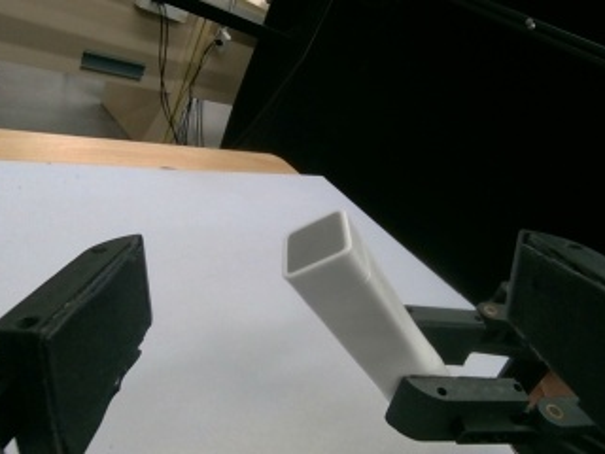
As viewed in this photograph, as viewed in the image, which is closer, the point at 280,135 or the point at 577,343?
the point at 577,343

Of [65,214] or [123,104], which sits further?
[123,104]

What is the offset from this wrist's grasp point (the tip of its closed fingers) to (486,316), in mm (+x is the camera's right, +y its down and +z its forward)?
(68, 28, 50)

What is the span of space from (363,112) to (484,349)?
1.352m

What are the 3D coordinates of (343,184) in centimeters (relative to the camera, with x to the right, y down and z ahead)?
(14.8, -15.7, 152.1)

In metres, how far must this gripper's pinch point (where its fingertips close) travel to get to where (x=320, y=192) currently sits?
0.496

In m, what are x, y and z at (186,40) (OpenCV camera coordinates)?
(-0.419, -0.671, 1.456)

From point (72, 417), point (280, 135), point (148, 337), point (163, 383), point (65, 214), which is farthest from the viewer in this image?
point (280, 135)

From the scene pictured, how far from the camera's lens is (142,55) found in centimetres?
139.9

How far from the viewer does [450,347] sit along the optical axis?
0.525 feet

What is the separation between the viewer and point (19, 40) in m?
1.157

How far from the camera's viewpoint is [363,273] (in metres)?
0.106

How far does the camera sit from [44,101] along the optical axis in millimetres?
1708

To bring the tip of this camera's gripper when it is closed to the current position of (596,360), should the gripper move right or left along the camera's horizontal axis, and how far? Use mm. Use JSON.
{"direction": "right", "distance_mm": 46}

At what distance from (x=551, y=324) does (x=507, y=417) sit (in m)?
0.065

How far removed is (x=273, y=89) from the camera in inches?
57.41

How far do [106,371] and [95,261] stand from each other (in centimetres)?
2.0

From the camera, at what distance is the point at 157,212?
37.7 centimetres

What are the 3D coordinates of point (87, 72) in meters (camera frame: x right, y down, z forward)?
(-0.713, -0.512, 1.326)

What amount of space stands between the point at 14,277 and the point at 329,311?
234mm

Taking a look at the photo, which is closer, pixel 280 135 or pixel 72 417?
pixel 72 417

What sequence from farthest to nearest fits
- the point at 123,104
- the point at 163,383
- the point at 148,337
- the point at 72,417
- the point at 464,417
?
the point at 123,104, the point at 148,337, the point at 163,383, the point at 464,417, the point at 72,417

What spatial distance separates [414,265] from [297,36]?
1.097 m

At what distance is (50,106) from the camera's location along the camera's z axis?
169.1 centimetres

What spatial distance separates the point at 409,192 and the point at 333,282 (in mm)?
1272

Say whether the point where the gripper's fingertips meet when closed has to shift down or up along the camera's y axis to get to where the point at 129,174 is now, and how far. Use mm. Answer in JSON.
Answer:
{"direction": "up", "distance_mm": 60}

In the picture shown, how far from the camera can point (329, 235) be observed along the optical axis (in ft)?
0.358
